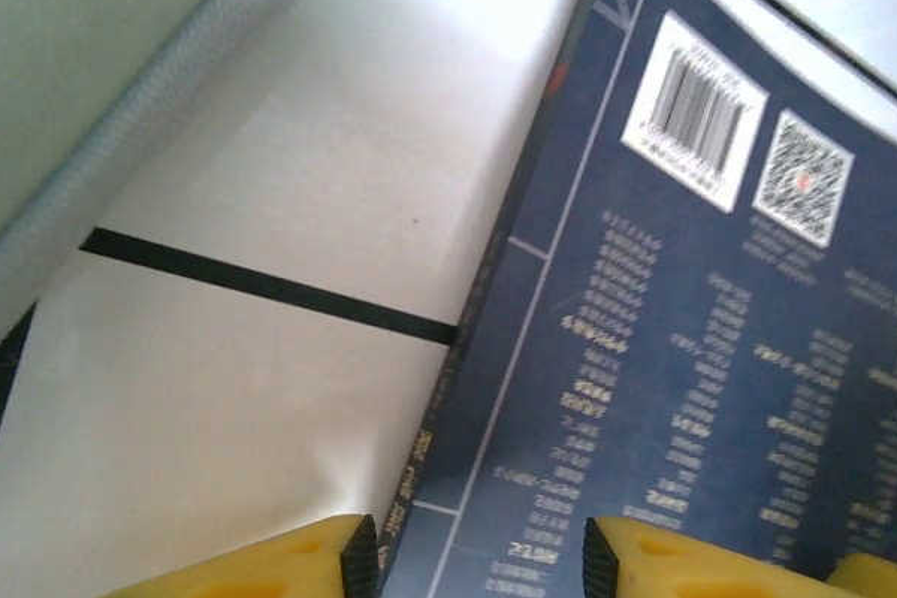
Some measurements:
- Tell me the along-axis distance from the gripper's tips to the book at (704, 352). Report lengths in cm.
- ~4.2 cm
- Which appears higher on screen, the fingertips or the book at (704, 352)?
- the book at (704, 352)
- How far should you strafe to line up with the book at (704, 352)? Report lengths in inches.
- right by 1.9 in
